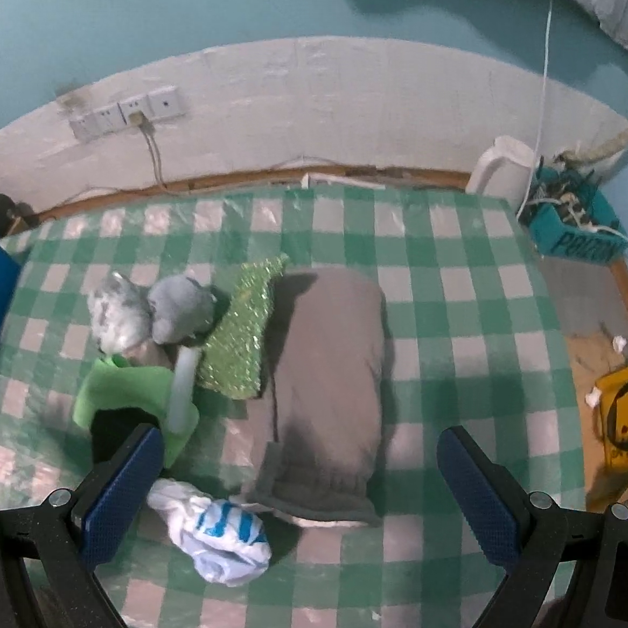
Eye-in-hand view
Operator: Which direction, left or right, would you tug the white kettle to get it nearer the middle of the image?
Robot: Left.
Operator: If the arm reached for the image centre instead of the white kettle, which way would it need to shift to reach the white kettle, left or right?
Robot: Right.
